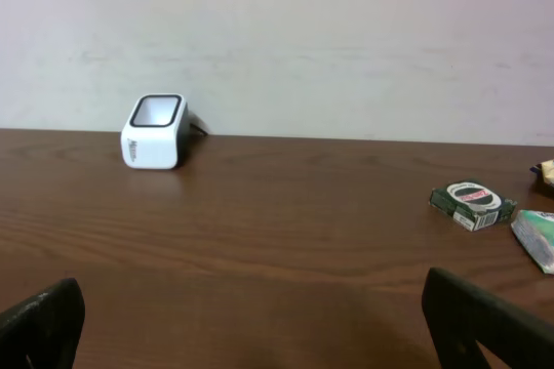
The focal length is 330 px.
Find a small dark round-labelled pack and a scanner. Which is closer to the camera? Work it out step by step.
Small dark round-labelled pack: at (472, 205), depth ≈ 38.2 cm
Scanner: at (156, 130), depth ≈ 49.2 cm
Compare the depths: 38.2 < 49.2
Answer: small dark round-labelled pack
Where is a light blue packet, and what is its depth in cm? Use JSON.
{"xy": [552, 239], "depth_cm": 31.9}
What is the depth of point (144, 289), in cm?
31.8
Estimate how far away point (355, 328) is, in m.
0.27
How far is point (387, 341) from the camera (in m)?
0.26
